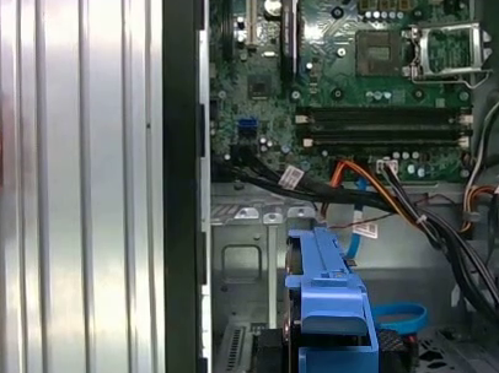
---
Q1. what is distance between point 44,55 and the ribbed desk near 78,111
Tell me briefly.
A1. About 6.1 cm apart.

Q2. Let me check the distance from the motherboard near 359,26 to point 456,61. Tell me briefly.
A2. It's about 9.6 cm.

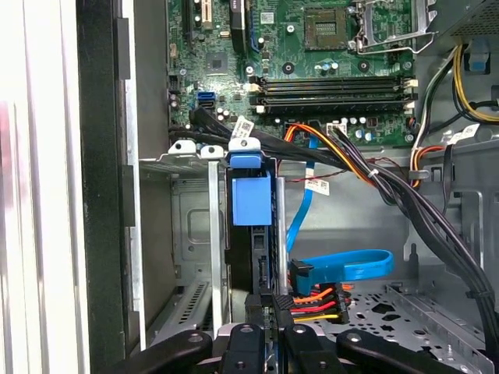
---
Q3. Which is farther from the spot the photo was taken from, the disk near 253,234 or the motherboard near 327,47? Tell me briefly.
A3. The motherboard, it's more distant.

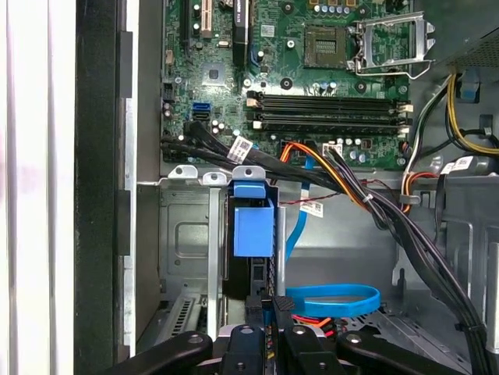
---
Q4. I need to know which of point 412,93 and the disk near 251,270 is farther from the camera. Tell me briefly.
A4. Looks like point 412,93.

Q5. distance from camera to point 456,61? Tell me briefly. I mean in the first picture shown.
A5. About 43.1 cm from the camera.

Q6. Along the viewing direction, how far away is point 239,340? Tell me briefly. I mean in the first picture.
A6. 42.3 cm or so.

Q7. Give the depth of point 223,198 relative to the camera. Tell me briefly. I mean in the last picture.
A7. 16.8 cm from the camera.

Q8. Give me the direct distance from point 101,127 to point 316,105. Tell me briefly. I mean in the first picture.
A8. roughly 20.2 cm

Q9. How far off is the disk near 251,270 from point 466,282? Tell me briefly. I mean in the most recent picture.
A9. 17.7 cm

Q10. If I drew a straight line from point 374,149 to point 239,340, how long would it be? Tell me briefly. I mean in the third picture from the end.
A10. Around 20.4 cm.

